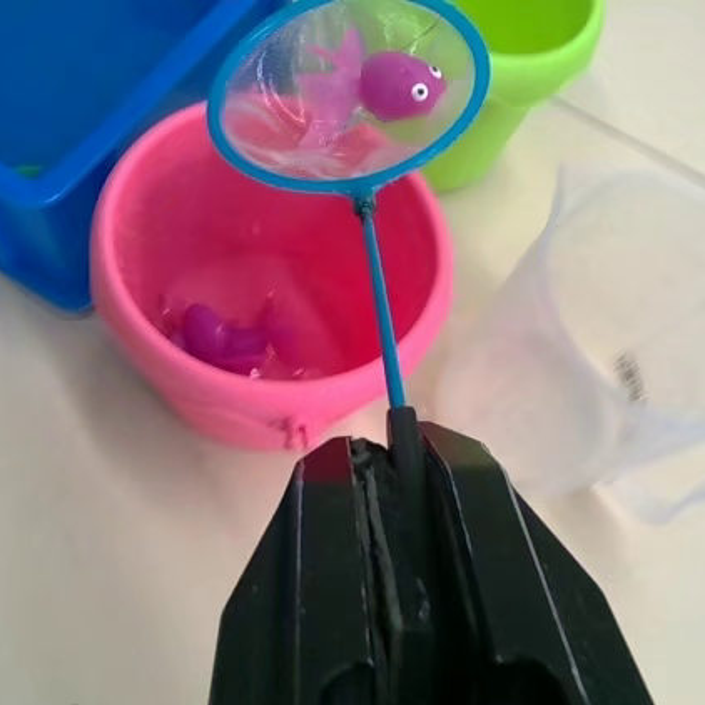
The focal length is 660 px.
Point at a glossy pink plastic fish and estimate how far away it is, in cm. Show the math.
Pixel: (398, 79)
Edges: (303, 95), (426, 62)
Span in pixels = √((426 - 303)² + (95 - 62)²) = 127 px
Actual span ≈ 3.4 cm
Depth = focal length · actual span / span in pixels = 660 · 3.4 / 127 = 17.7 cm
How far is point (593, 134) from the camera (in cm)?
37.5
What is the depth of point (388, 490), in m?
0.077
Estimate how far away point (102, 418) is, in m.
0.257
